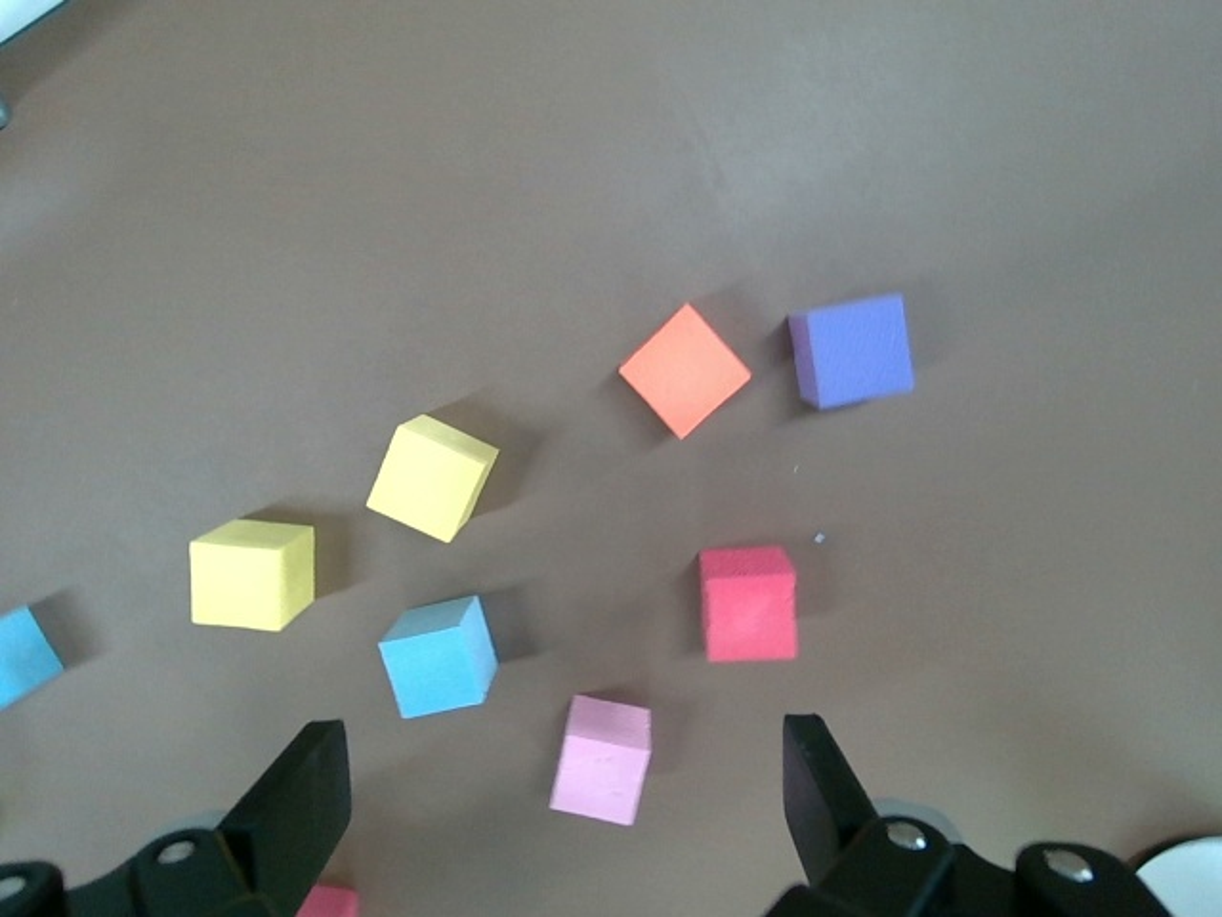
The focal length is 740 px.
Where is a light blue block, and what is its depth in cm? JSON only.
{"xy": [440, 654], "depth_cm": 51.0}
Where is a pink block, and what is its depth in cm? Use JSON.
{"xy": [749, 583], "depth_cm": 49.5}
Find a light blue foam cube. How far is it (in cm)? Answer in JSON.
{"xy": [31, 663], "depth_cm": 57.8}
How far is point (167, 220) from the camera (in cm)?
52.0
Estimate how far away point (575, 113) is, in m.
0.495
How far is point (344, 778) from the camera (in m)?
0.150
